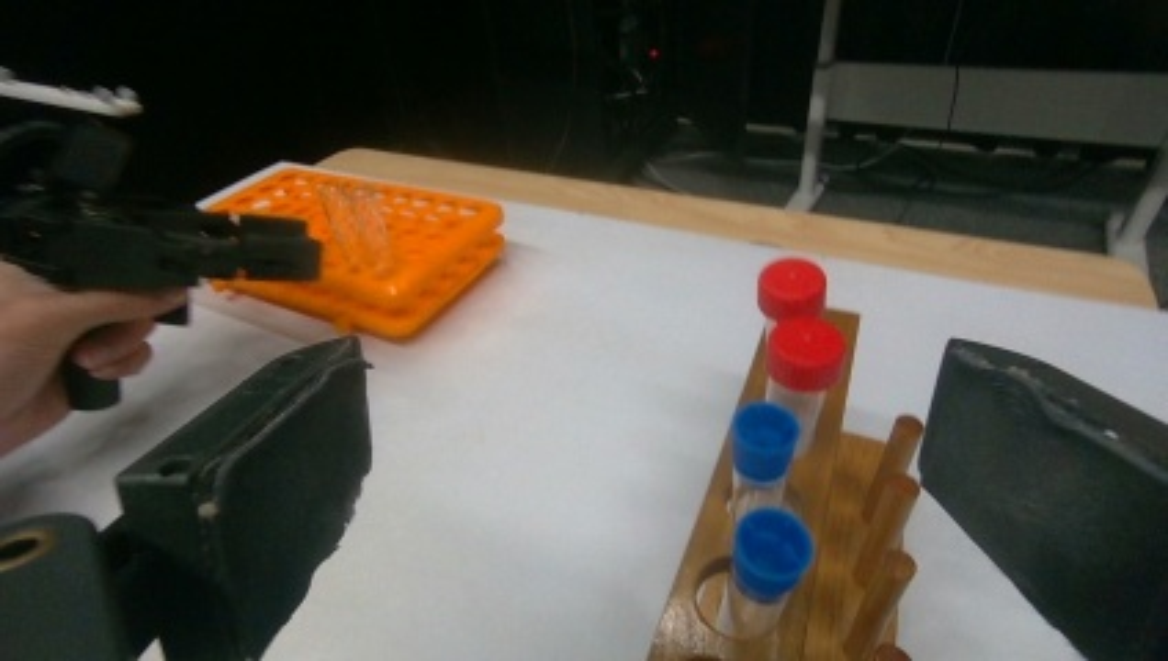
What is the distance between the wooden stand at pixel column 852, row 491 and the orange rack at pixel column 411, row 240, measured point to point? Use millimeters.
Close to 309 millimeters.
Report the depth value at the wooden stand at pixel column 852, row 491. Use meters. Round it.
Maybe 0.26 meters.
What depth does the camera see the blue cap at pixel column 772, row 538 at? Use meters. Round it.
I'd estimate 0.13 meters.
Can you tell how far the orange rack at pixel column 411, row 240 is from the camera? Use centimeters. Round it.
The camera is 41 centimeters from the orange rack at pixel column 411, row 240.
